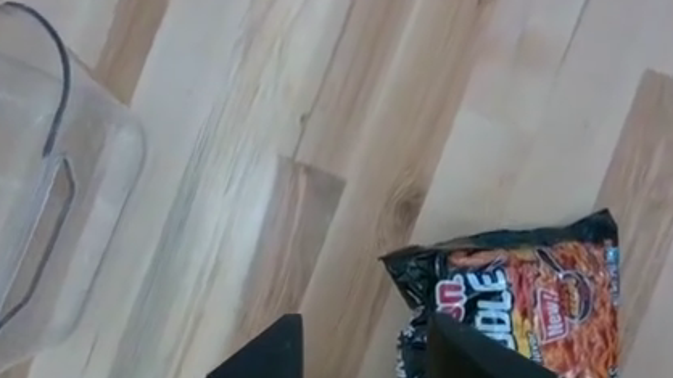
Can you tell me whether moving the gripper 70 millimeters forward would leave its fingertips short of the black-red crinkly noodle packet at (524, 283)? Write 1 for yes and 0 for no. 1
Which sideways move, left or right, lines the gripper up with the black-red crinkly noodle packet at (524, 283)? Right
